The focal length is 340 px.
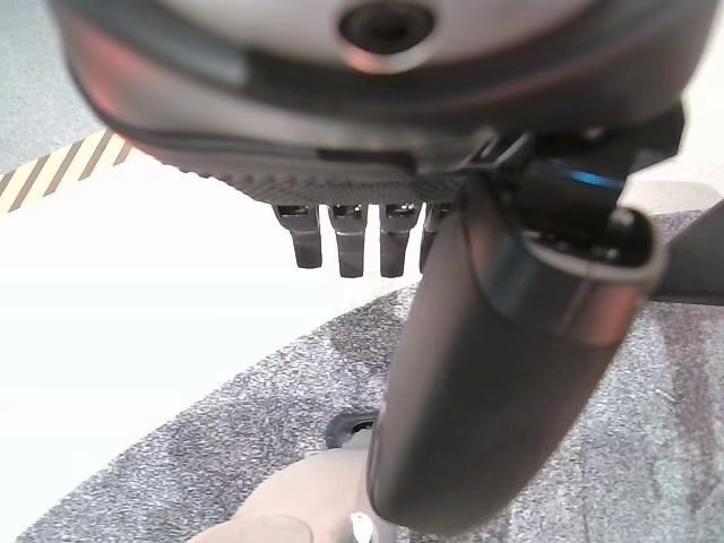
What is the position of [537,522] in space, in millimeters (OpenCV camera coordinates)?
(212, 315, 456)

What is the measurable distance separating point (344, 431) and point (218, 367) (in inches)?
7.94

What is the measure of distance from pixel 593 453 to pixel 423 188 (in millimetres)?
562

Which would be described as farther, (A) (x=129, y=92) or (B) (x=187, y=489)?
(B) (x=187, y=489)

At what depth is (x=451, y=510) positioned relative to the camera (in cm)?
8.5

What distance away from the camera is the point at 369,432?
0.42 meters

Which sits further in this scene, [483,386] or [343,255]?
[343,255]

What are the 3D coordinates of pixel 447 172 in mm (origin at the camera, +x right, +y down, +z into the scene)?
(13, -22, 66)

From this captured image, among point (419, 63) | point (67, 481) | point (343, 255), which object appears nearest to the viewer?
point (419, 63)

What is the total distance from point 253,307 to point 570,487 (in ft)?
1.67

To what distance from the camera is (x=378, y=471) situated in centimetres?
9.4

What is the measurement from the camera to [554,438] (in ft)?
0.23

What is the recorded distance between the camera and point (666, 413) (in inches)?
19.57

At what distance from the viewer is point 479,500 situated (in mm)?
81

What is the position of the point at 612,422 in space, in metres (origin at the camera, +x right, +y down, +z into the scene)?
(0.336, 0.197, 0.491)

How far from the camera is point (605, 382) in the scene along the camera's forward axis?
50.5cm

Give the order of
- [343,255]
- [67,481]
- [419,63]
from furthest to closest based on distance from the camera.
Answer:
[67,481] → [343,255] → [419,63]

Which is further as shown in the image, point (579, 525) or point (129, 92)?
point (579, 525)

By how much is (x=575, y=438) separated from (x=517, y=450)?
51.6 cm

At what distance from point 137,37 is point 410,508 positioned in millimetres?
107

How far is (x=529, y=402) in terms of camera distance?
0.06 m

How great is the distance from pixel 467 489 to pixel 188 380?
1.664 feet

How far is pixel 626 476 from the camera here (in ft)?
1.56
